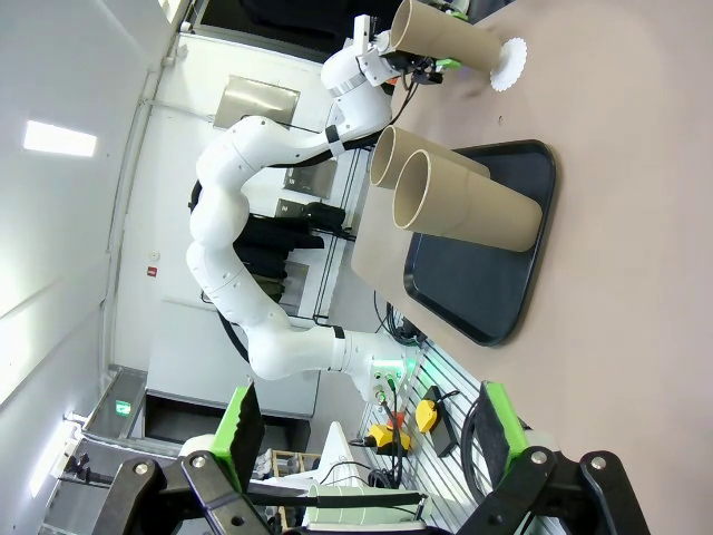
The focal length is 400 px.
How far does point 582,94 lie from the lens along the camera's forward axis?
38.6 centimetres

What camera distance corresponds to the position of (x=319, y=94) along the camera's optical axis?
4075mm

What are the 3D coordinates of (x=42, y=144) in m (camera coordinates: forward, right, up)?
(2.118, -2.214, 0.931)

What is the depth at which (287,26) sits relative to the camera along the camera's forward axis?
2294mm

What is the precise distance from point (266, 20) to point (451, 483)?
267.5 cm

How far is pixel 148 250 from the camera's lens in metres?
4.071

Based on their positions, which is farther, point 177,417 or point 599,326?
point 177,417

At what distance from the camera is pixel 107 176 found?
3349 mm

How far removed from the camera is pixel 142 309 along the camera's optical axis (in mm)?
4167

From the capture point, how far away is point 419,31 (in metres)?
0.508

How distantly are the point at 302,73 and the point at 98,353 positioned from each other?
3.938 meters

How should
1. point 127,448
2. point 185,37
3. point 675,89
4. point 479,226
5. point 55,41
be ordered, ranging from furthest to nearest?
point 185,37
point 127,448
point 55,41
point 479,226
point 675,89

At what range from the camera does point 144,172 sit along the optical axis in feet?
12.868

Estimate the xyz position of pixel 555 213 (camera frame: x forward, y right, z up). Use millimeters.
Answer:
(416, 224, 71)

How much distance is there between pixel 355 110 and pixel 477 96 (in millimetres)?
238

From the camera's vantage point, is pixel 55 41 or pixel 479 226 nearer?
pixel 479 226

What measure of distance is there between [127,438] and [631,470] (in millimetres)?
4942

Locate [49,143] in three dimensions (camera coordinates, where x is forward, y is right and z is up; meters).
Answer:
(2.200, -2.223, 0.963)

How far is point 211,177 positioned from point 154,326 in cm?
409.0

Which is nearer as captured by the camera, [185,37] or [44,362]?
[44,362]

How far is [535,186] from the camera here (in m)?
0.453

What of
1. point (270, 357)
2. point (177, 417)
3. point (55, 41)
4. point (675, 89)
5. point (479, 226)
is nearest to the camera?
point (675, 89)

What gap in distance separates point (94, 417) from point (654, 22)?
5009mm
